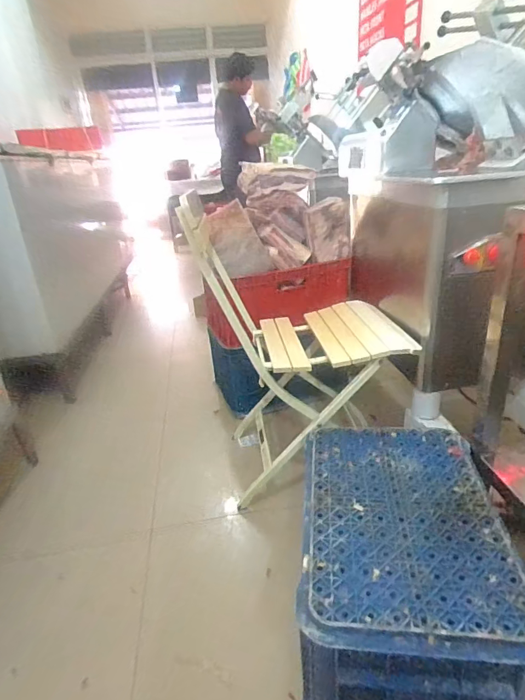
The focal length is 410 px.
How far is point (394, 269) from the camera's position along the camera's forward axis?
1470 millimetres

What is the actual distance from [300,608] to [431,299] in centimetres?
77.5

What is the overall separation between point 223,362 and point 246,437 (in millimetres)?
370

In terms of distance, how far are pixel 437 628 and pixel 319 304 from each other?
3.630 ft

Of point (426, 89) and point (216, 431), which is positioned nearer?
point (426, 89)

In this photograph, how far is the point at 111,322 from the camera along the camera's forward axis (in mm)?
2546

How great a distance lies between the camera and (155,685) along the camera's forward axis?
83.6 cm

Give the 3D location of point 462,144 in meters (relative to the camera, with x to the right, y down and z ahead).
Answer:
(0.596, -0.612, 1.233)

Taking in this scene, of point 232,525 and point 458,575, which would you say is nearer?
point 458,575

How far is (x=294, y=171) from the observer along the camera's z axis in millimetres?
1336

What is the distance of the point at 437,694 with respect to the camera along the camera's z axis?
0.601 m

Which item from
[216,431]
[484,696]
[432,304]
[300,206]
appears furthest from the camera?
[216,431]

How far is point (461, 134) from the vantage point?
1.197 m

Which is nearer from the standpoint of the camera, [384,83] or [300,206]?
[384,83]

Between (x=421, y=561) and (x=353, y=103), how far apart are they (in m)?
2.204

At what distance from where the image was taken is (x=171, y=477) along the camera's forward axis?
4.519 feet

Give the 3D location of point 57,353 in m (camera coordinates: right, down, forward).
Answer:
(-0.905, 0.013, 1.828)

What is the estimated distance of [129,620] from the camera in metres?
1.104

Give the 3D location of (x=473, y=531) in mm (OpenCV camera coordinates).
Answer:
(358, 308, 701)

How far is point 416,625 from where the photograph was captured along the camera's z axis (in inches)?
22.39

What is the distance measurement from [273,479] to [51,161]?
1.820m

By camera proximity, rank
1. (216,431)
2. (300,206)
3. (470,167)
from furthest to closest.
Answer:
1. (216,431)
2. (300,206)
3. (470,167)

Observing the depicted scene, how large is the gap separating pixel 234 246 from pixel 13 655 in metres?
1.169
